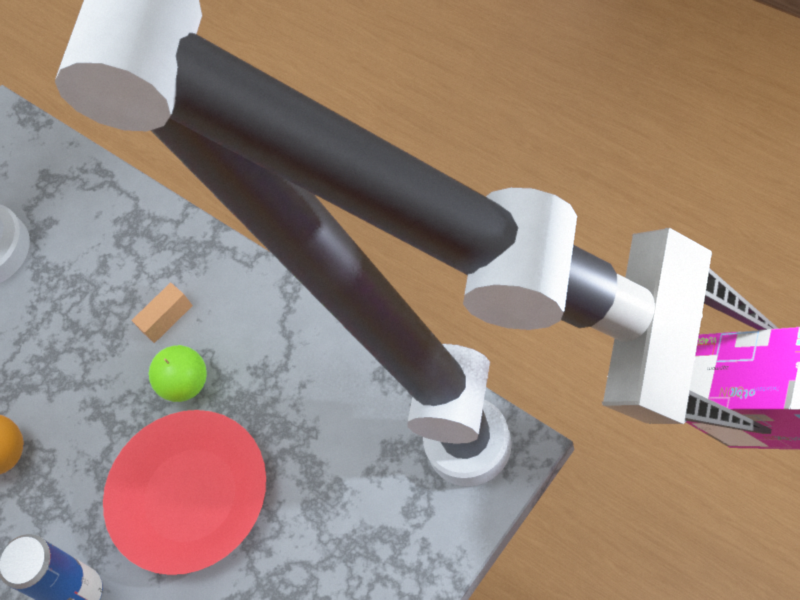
- The can located at column 47, row 571 vs the block located at column 162, row 312, which is nearer the lens?
- The can.
- Tell me the distance from the camera to point column 664, row 542.
- 2.05 meters.
- Pick the nearer of point column 732, row 558 and the plate located at column 184, row 492.
- The plate located at column 184, row 492.
- Depth-wise, point column 409, row 177 or point column 774, row 311: which comes first?
- Point column 409, row 177.
- Which one is closer to the lens, point column 16, row 571 or point column 583, row 18, in this image?
- Point column 16, row 571.
- How far back from the lens is point column 644, row 383?
- 0.85 meters.
